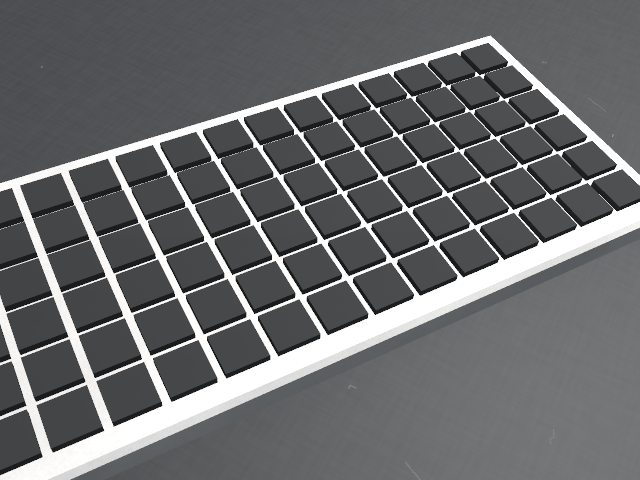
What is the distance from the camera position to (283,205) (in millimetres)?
296

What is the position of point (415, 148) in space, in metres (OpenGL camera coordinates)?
(0.040, 0.038, -0.321)

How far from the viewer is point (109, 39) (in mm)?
384

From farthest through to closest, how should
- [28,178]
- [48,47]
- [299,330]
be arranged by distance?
[48,47]
[28,178]
[299,330]

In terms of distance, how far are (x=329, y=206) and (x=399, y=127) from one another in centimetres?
5.6

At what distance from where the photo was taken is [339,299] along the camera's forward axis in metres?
0.269

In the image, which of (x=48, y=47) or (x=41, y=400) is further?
(x=48, y=47)

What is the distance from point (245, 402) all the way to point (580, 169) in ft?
0.564

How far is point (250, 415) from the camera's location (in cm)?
25.8

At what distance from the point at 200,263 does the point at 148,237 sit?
0.025m

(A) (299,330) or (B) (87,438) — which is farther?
(A) (299,330)

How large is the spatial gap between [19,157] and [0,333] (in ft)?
0.338

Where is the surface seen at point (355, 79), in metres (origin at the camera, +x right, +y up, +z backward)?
(0.016, 0.074, -0.352)

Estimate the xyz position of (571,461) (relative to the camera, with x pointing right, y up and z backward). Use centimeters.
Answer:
(8.4, -7.4, -25.3)

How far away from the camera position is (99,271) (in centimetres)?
27.1

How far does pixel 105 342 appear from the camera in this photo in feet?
0.830

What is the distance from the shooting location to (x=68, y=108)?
0.350m

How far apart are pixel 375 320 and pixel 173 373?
0.072m

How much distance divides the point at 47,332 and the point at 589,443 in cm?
18.6

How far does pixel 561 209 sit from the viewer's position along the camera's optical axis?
0.993 ft

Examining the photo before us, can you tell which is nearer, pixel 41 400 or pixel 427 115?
pixel 41 400

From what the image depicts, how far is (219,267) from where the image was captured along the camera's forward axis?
0.903 ft

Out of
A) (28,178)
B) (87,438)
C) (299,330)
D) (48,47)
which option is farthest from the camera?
(48,47)
